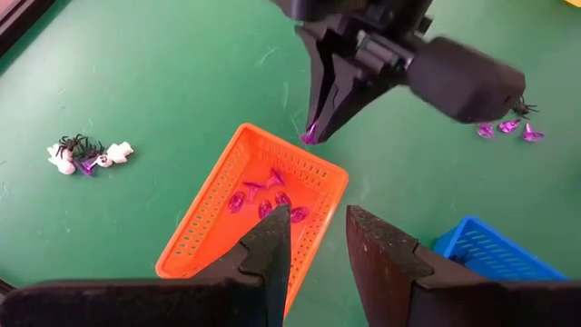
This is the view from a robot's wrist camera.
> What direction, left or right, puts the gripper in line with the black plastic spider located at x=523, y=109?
right
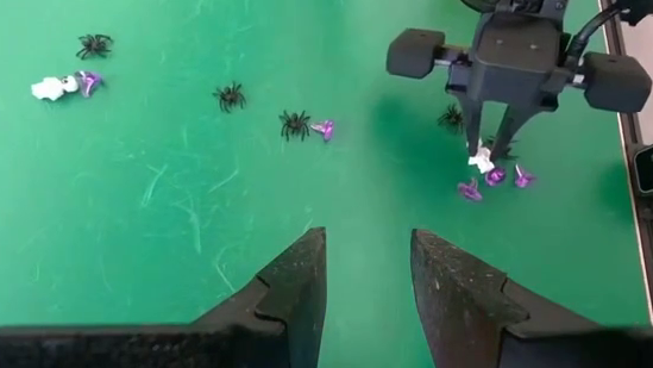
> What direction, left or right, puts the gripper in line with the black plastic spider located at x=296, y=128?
left
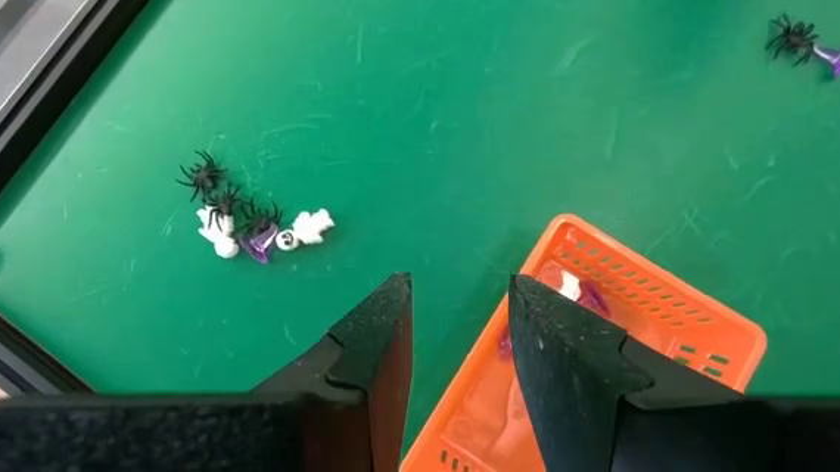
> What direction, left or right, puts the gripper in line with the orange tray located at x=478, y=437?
right
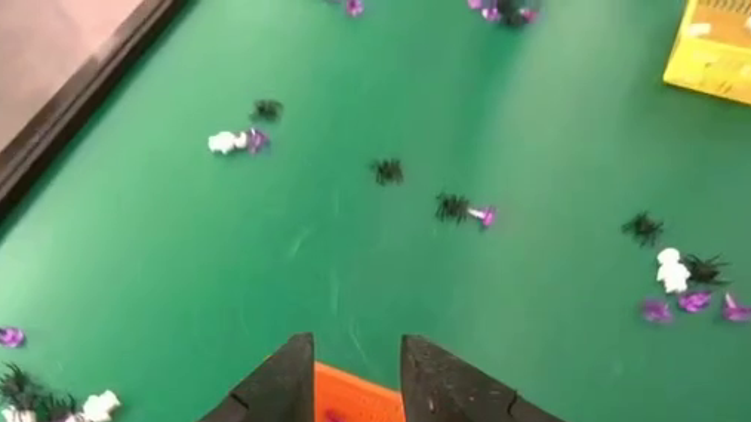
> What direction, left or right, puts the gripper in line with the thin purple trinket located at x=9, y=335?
left
